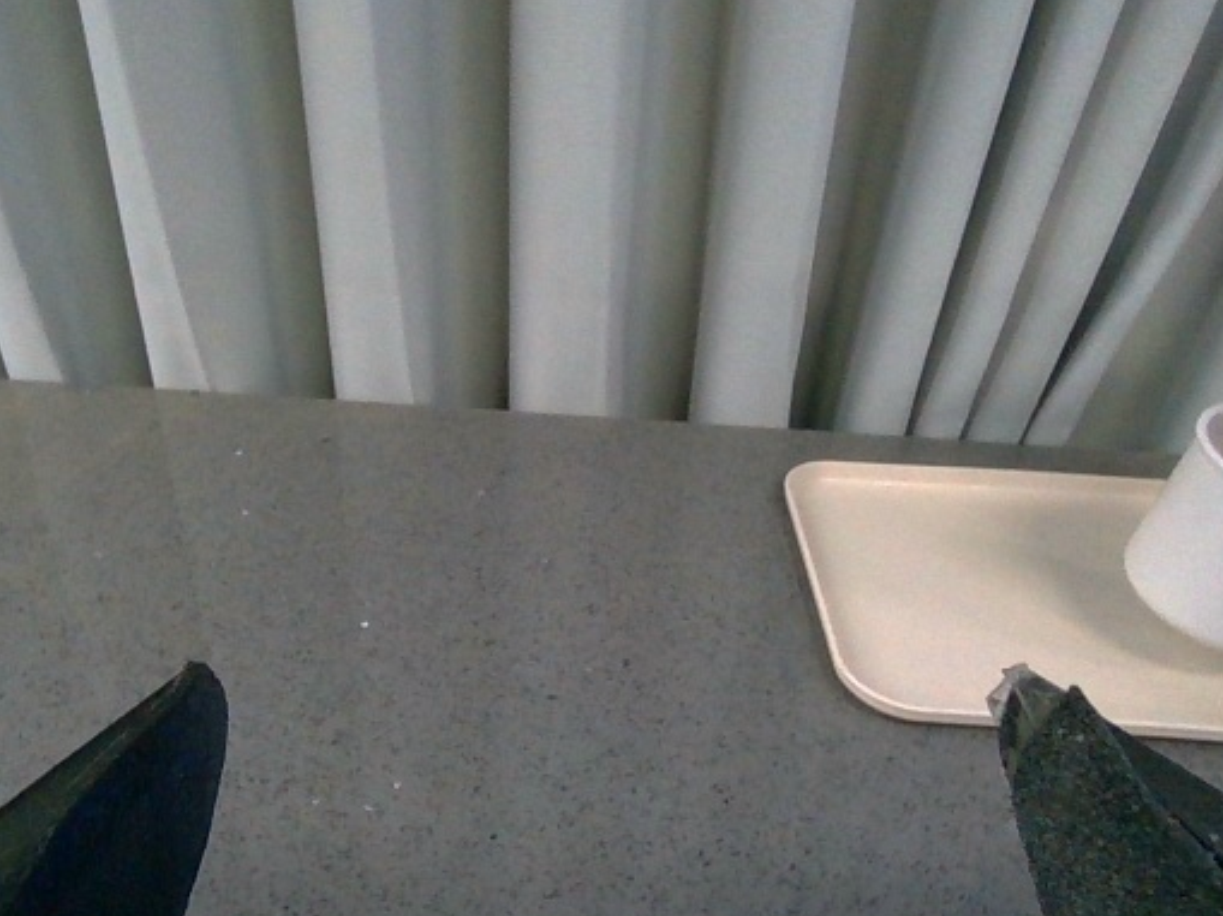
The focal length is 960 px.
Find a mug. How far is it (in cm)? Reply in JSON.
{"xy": [1204, 558], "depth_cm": 39.5}
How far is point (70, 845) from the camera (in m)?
0.072
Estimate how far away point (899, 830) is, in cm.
37.7
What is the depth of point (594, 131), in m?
0.574
